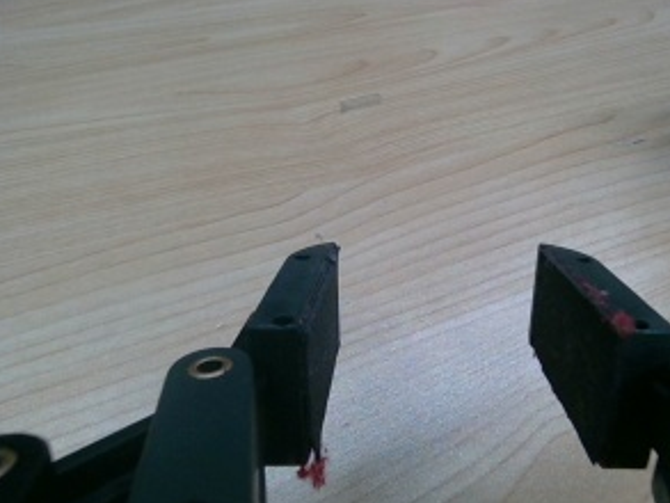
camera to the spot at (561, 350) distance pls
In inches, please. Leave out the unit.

3.4

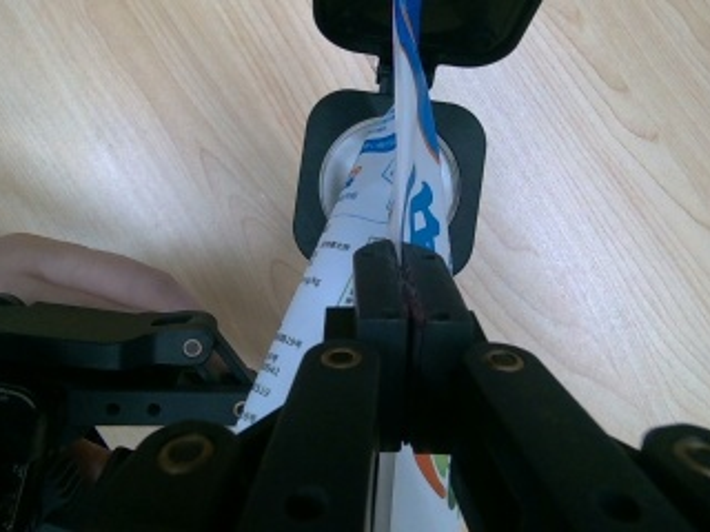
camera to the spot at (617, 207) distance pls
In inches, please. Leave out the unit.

10.9

